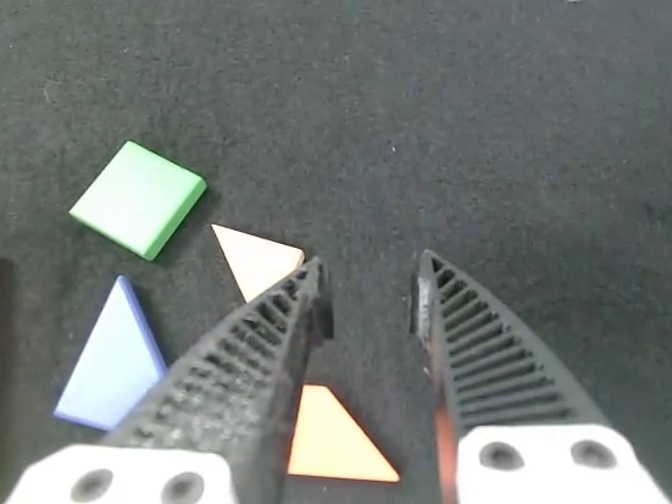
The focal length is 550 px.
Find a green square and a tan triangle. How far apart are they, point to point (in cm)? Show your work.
Green square: pixel (138, 197), depth ≈ 20.4 cm
Tan triangle: pixel (260, 259), depth ≈ 19.6 cm
Gap across the image ≈ 5.1 cm
Depth gap = 20.4 − 19.6 = 0.8 cm
Distance = √(gap across the image² + depth gap²) = √(5.1² + 0.8²) = 5.2 cm
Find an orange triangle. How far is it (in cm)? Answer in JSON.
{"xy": [333, 437], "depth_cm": 17.4}
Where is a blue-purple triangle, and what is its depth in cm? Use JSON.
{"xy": [114, 355], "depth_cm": 18.1}
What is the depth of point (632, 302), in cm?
19.3
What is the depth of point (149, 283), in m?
0.20
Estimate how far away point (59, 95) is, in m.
0.23
